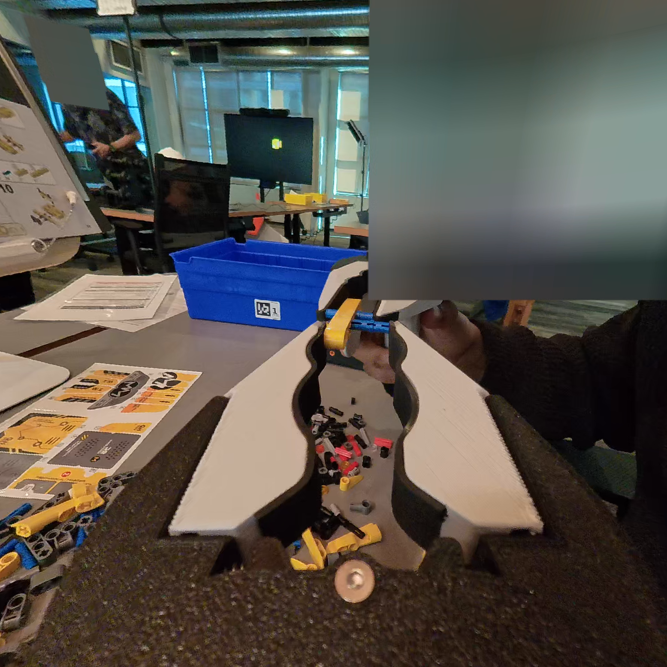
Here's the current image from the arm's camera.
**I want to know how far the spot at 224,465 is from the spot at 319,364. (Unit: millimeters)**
54

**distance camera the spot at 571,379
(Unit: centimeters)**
30.9

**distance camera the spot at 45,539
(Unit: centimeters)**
21.3

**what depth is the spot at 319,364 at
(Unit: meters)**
0.121

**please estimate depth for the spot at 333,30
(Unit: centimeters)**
487.9

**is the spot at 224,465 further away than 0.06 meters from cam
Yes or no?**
Yes.

